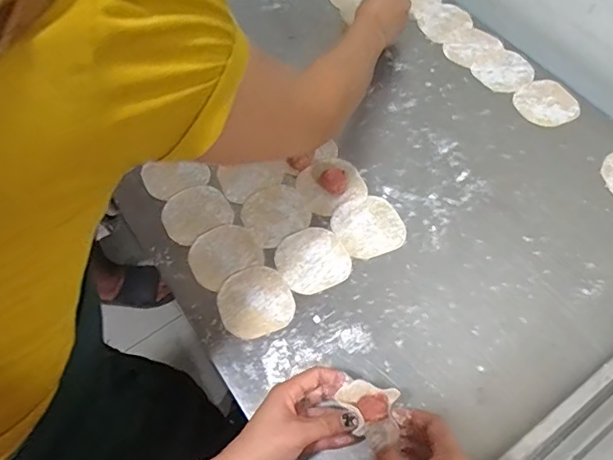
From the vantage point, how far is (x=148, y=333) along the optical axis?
1.397 m

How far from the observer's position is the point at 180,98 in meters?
0.311

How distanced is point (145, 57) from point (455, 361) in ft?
1.365

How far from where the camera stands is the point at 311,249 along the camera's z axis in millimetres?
601

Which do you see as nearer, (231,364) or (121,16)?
(121,16)

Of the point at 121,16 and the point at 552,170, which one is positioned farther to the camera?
the point at 552,170

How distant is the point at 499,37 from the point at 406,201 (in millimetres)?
334

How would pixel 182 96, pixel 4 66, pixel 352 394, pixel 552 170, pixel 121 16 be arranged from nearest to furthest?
1. pixel 4 66
2. pixel 121 16
3. pixel 182 96
4. pixel 352 394
5. pixel 552 170

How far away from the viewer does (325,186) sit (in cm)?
63.6

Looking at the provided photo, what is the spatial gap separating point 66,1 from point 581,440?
0.543 metres

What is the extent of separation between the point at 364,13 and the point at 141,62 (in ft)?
1.463

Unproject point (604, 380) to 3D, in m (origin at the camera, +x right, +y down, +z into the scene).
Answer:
(0.278, 0.141, 0.454)

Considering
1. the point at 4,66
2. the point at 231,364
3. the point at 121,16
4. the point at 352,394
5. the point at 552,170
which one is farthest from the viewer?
the point at 552,170

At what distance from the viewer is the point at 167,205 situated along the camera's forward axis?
25.55 inches

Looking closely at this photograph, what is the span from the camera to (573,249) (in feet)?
1.881

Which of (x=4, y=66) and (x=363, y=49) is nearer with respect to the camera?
(x=4, y=66)

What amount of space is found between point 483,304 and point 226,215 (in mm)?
323

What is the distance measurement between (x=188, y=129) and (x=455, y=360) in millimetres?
367

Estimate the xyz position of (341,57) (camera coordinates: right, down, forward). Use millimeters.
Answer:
(39, -188, 548)

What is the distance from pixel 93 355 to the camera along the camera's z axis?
427 mm

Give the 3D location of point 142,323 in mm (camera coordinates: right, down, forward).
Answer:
(-441, 252, 1398)

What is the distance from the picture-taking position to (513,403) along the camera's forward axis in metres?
0.493

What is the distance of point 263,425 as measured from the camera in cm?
43.3
